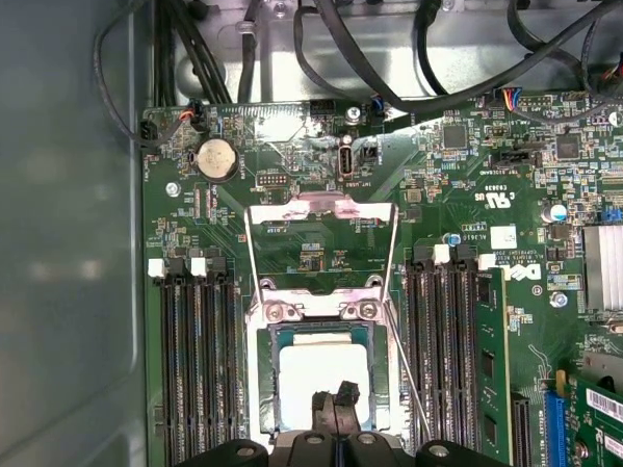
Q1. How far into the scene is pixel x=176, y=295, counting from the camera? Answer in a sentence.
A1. From the viewpoint of this photo, pixel x=176, y=295 is 8.2 inches away.

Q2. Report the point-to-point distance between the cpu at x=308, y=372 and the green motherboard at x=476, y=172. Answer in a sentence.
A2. The actual distance between the cpu at x=308, y=372 and the green motherboard at x=476, y=172 is close to 5.3 inches.

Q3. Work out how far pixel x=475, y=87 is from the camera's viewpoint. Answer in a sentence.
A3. The depth at pixel x=475, y=87 is 8.2 inches.

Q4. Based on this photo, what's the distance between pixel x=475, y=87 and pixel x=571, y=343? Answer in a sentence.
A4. A string stretched from pixel x=475, y=87 to pixel x=571, y=343 would measure 5.5 inches.

